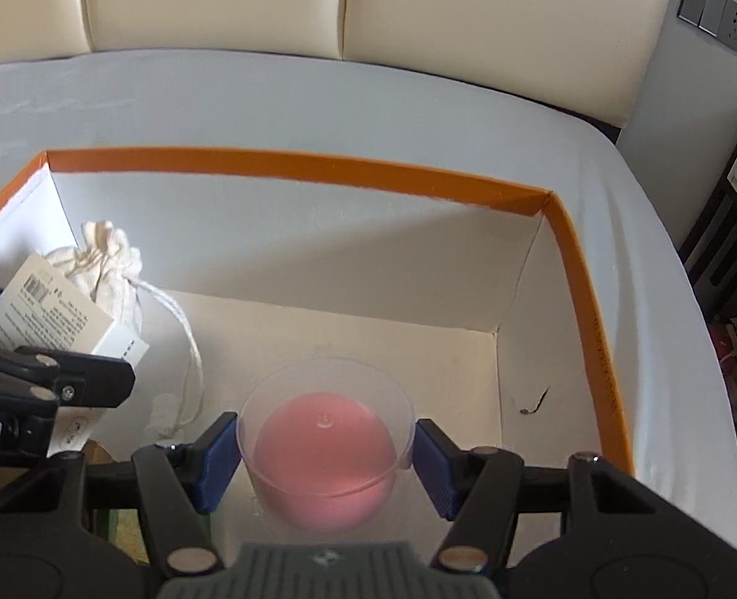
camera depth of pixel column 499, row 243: 24 cm.
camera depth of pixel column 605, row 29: 51 cm.
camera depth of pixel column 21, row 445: 8 cm.
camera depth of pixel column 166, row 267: 28 cm.
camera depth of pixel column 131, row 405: 24 cm.
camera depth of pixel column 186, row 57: 62 cm.
